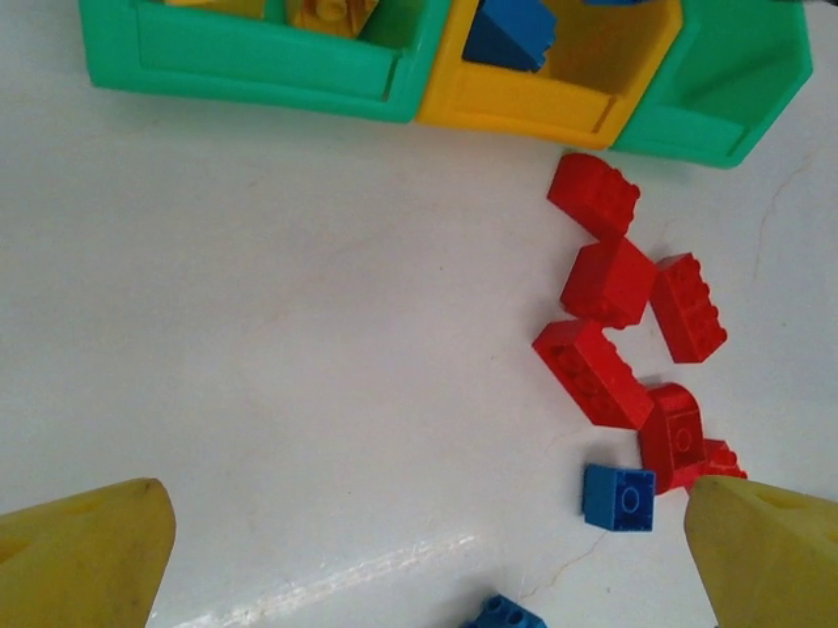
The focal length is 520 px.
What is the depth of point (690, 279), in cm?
31.7
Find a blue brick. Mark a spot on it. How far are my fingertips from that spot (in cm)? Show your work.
Where the fingertips would meet: pixel (428, 504), depth: about 9.4 cm
Blue brick: pixel (618, 496), depth: about 27.1 cm
Forward = object depth - fingertip depth = 27.1 - 9.4 = 17.7 cm
Right of the fingertips: about 10.4 cm
Down from the fingertips: about 6.2 cm
Straight-line distance = sqrt(forward^2 + right^2 + down^2) = sqrt(17.7^2 + 10.4^2 + 6.2^2) = 21.4 cm
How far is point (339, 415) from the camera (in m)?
0.224
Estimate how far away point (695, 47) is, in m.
0.347
